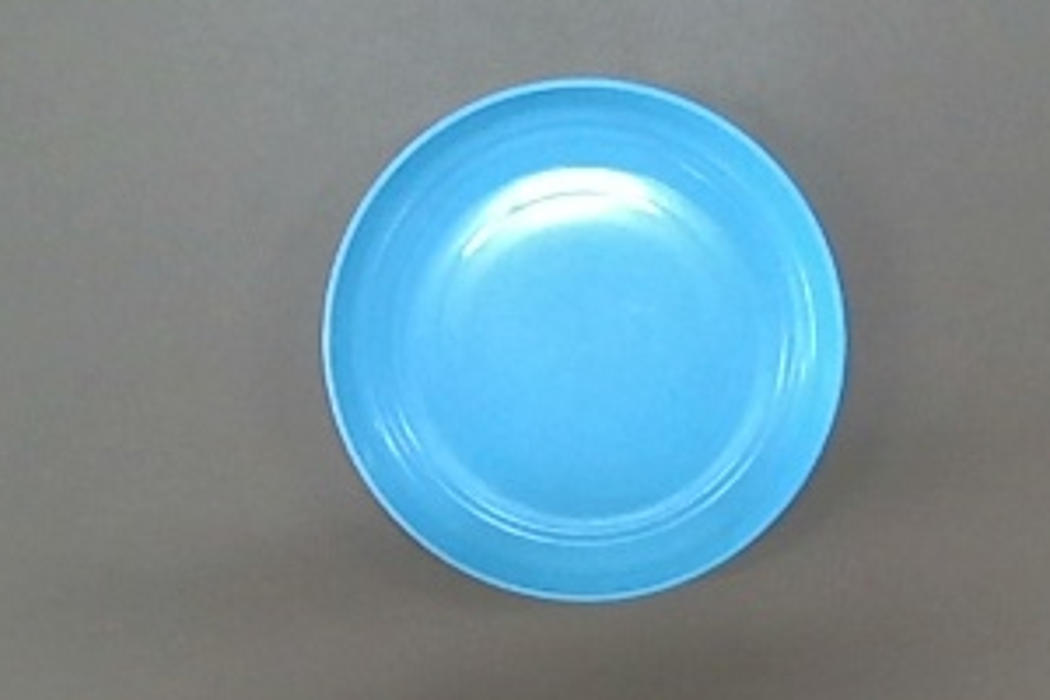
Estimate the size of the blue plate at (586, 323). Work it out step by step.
Real span ≈ 19.7 cm
Opposite edges: (400, 523), (769, 154)
Span in the image = sqrt((769 - 400)^2 + (523 - 154)^2) = 522 px
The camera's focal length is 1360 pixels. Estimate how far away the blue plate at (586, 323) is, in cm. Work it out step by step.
Depth = focal length * real span / span in the image = 1360 * 19.7 / 522 = 51.3 cm
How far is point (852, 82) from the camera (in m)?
0.522
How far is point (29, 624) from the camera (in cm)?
55.5
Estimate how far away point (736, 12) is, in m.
0.515
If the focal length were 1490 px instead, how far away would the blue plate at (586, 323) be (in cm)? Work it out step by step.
Depth = focal length * real span / span in the image = 1490 * 19.7 / 522 = 56.2 cm
